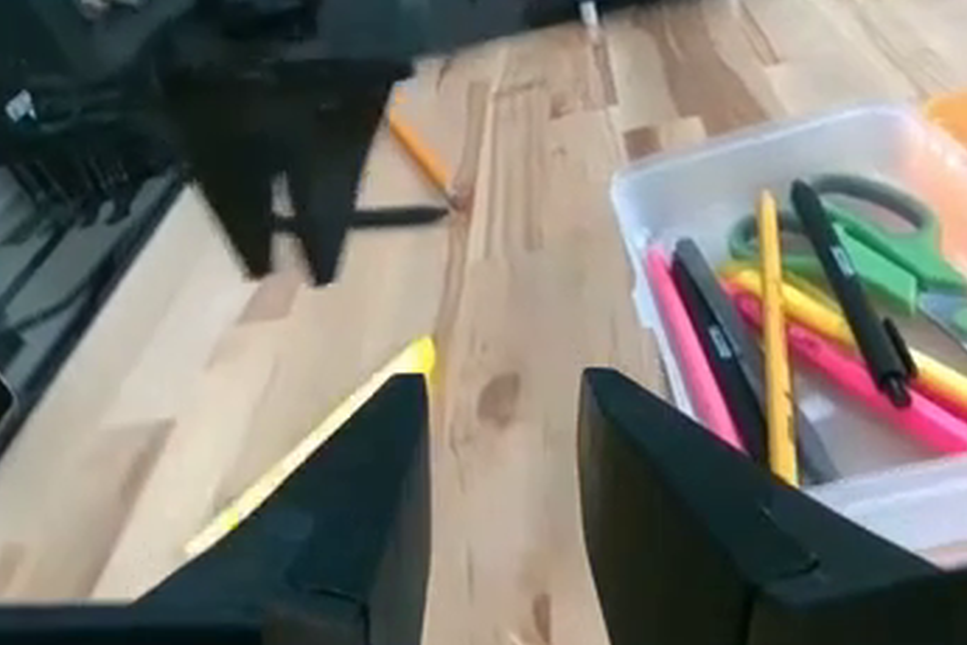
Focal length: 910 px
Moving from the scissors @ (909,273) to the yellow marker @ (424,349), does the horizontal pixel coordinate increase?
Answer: no
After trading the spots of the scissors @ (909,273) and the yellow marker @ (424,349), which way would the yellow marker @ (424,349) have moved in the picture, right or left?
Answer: right
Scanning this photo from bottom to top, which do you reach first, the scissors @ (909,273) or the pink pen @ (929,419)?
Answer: the pink pen
